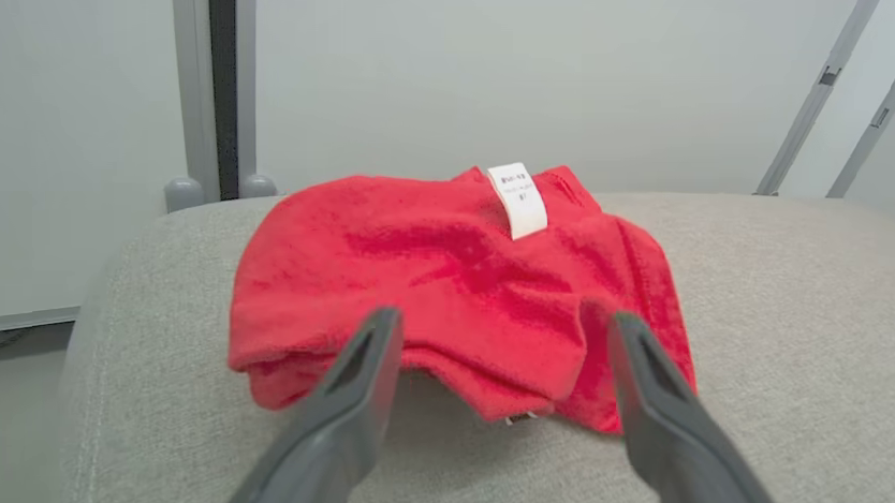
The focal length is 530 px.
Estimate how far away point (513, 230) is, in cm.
20.8
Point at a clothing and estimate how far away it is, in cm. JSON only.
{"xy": [371, 241], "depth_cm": 19.7}
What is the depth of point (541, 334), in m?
0.21
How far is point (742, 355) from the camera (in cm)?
31.5
